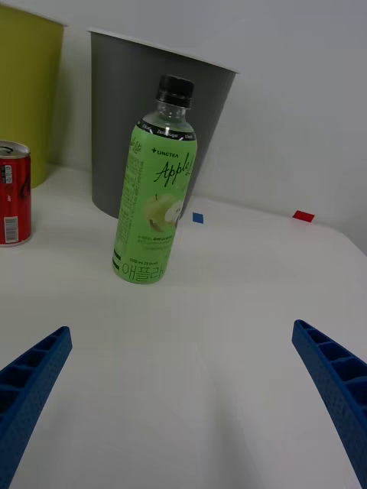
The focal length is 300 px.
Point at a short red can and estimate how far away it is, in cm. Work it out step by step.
Location: (14, 195)
Edges: (16, 143), (16, 244)
Apparent span = 244 - 143 = 101 px
Real span: about 10.8 cm
Depth = focal length * real span / apparent span = 300 * 10.8 / 101 = 32.1 cm
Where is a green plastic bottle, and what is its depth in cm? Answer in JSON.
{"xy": [153, 195], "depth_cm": 27.7}
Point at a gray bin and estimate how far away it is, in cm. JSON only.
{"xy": [125, 121], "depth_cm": 37.2}
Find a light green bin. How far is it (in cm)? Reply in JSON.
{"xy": [27, 91], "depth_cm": 37.9}
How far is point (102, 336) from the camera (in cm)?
26.2
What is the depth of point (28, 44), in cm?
35.2
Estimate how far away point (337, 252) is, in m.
0.545
